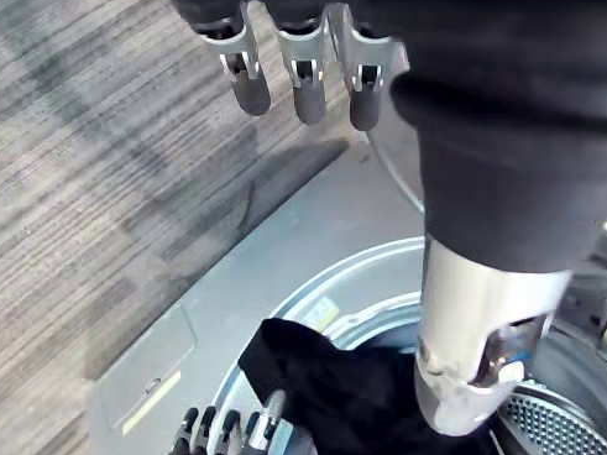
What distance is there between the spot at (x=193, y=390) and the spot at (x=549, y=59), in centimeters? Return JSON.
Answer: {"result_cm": 48.4}
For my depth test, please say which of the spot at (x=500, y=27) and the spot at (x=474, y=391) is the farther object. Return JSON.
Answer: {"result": "spot at (x=474, y=391)"}
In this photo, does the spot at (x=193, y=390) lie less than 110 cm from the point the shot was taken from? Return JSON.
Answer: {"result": true}
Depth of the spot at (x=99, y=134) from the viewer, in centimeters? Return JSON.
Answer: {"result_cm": 46.2}
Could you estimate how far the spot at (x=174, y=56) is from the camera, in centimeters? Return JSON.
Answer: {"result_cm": 46.0}
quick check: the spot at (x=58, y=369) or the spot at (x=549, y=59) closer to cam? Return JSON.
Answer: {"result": "spot at (x=549, y=59)"}
